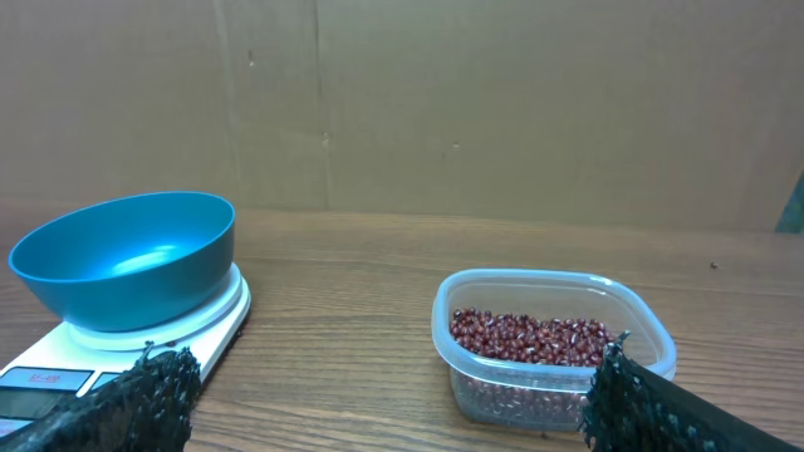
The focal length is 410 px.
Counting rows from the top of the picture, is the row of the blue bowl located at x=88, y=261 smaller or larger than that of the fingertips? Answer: smaller
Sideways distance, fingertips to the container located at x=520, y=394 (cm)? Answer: 7.7 cm right
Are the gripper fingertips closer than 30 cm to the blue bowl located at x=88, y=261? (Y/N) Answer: N
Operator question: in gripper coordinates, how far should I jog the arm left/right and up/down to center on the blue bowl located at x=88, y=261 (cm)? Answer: 29.6 cm left / 12.1 cm down
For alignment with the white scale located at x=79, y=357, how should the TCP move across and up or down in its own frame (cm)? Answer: 25.4 cm left / 15.8 cm down
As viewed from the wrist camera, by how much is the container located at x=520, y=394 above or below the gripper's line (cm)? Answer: 13.6 cm down
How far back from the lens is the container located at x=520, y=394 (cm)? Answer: roughly 26.0 cm
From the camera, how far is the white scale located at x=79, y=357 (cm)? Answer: roughly 32.0 cm
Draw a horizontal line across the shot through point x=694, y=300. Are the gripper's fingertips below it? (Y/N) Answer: Y
